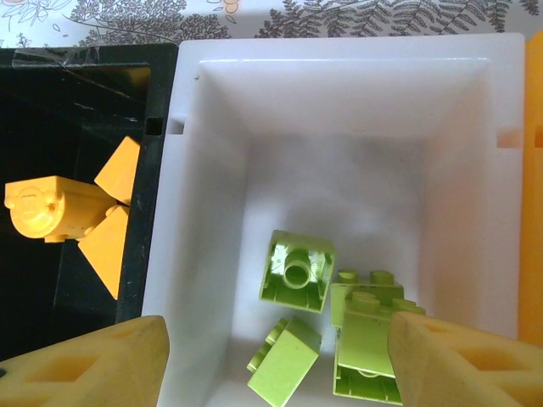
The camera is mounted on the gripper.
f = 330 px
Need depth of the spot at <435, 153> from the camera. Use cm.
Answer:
15.9
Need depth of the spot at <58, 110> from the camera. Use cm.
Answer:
18.5
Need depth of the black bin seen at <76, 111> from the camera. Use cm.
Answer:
18.8
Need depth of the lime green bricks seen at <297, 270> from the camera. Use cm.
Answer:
15.2
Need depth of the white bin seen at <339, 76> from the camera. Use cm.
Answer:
12.2
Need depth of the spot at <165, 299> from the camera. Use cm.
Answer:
11.7
